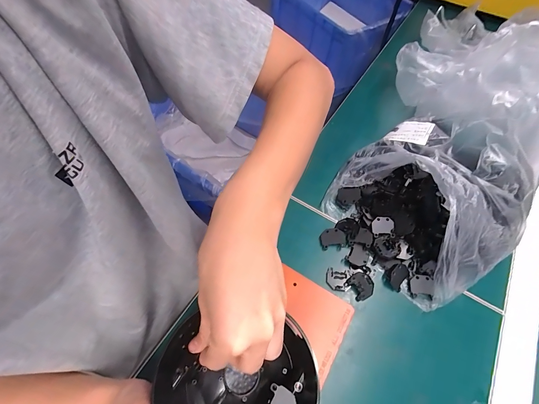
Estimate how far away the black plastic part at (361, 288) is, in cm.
35.3
